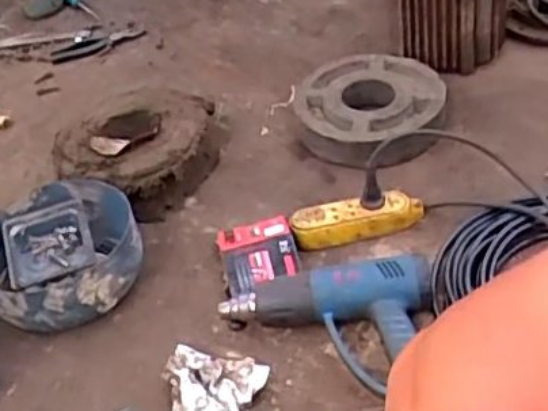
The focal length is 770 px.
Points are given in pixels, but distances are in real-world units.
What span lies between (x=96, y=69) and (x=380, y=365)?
2.974 feet

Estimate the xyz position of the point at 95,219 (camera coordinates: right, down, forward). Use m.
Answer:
(-0.263, 0.019, 1.154)

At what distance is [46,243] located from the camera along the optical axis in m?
1.115

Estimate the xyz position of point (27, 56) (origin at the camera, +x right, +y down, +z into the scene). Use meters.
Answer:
(-0.526, -0.319, 1.657)

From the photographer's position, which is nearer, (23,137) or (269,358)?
(269,358)

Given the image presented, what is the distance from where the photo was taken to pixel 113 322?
3.435ft

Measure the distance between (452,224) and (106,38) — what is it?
932 millimetres

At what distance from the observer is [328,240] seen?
3.519 ft

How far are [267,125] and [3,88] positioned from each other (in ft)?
1.906

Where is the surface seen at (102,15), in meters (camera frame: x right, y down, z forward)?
(-0.387, -0.428, 1.735)

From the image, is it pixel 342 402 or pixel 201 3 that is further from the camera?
pixel 201 3

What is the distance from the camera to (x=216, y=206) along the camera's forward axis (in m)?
1.183

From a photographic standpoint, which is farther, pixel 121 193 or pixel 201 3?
pixel 201 3

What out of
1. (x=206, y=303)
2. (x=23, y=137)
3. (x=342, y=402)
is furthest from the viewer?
(x=23, y=137)

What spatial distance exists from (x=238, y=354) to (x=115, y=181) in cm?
34.1

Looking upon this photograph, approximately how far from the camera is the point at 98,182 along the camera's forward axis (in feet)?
3.727

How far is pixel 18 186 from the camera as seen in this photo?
132.2 cm

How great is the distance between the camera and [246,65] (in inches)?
57.96

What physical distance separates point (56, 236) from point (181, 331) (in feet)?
0.813

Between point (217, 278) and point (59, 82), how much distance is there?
0.685 metres

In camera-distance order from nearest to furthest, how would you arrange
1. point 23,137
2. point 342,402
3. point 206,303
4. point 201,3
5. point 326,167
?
point 342,402, point 206,303, point 326,167, point 23,137, point 201,3

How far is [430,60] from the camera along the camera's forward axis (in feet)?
4.116

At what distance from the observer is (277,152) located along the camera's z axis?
4.118ft
